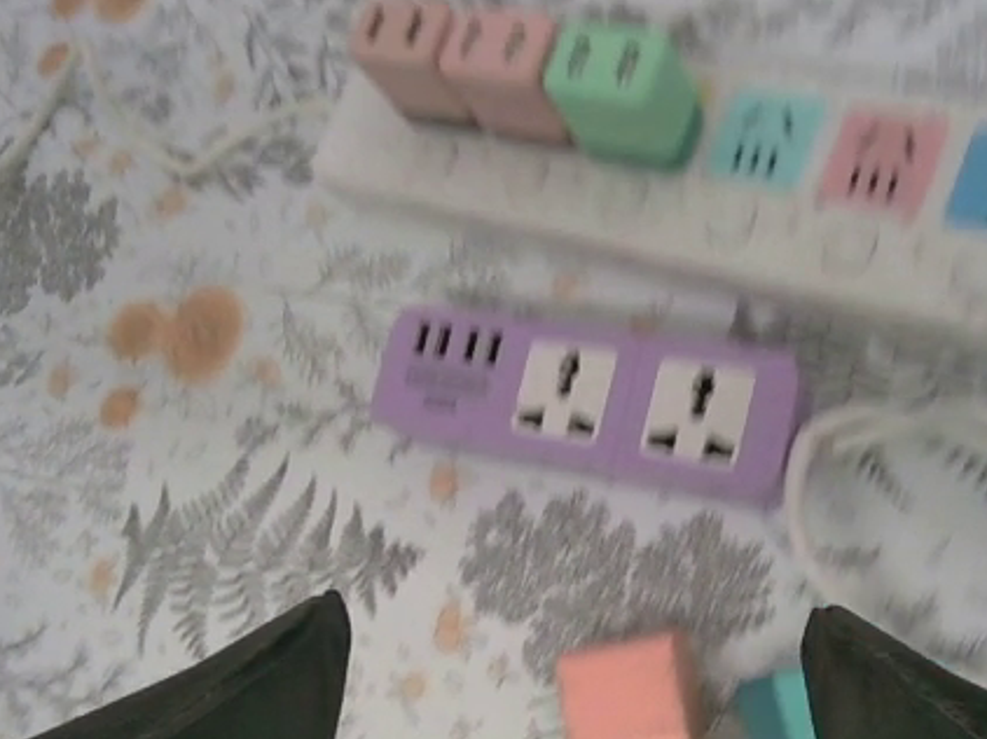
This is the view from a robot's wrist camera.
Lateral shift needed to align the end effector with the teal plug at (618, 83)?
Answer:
1.1 centimetres right.
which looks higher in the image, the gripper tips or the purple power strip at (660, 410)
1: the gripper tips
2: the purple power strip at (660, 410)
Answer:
2: the purple power strip at (660, 410)
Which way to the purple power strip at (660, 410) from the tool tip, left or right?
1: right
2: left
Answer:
1: right
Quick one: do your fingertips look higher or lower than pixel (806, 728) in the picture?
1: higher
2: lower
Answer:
1: higher
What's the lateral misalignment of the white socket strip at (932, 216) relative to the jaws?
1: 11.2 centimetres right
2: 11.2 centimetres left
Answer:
1: 11.2 centimetres right
